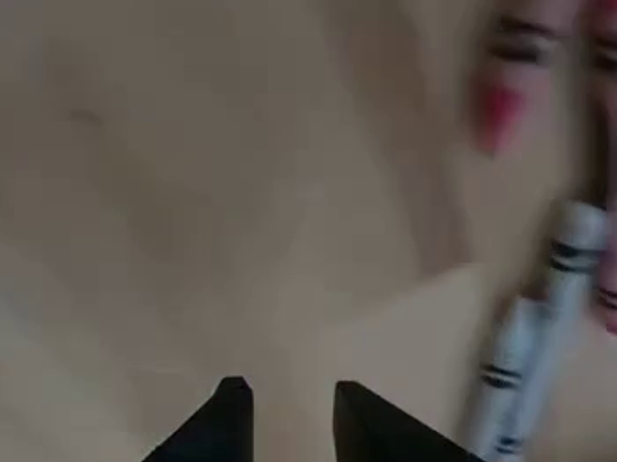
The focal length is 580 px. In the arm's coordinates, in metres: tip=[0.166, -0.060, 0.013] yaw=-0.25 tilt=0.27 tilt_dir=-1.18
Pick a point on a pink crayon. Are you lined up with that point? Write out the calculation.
Pink crayon: pixel (508, 74)
Spot straight below the gripper: (274, 320)
Offset right in the image ≈ 0.041 m
Offset up in the image ≈ 0.052 m
Image right, in the arm's axes = (cos(yaw), sin(yaw)) = (cos(-0.25), sin(-0.25)) = (0.969, -0.247)
Image up, in the arm's axes = (-sin(yaw), cos(yaw)) = (0.247, 0.969)
Move = offset right × image right + offset up × image up = 0.041 × (0.969, -0.247) + 0.052 × (0.247, 0.969) = (0.053, 0.040) m
New position = tip + move = (0.166, -0.060) + (0.053, 0.040) = (0.219, -0.020) m
Length of the move = √(0.053² + 0.040²) = 0.066 m
Lined up (within 0.02 m)? 0.066 ≥ 0.02, so no
